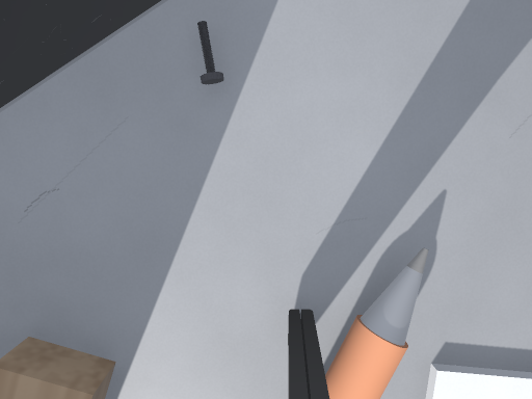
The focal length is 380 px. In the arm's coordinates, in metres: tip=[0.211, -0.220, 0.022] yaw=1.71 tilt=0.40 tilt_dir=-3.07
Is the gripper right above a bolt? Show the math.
Bolt: at (208, 57)
Where the gripper would land: (299, 316)
Error right in the image ≈ -0.028 m
Error up in the image ≈ 0.086 m
Image right, in the arm's axes = (cos(yaw), sin(yaw)) = (cos(1.71), sin(1.71)) = (-0.139, 0.990)
Image up, in the arm's axes = (-sin(yaw), cos(yaw)) = (-0.990, -0.139)
Move = error right · image right + error up · image up = -0.028 · (-0.139, 0.990) + 0.086 · (-0.990, -0.139) = (-0.081, -0.040) m
Target = tip + move = (0.211, -0.220) + (-0.081, -0.040) = (0.130, -0.260) m
Length of the move = √((-0.081)² + (-0.040)²) = 0.090 m
Lined up (within 0.02 m)? 0.090 ≥ 0.02, so no
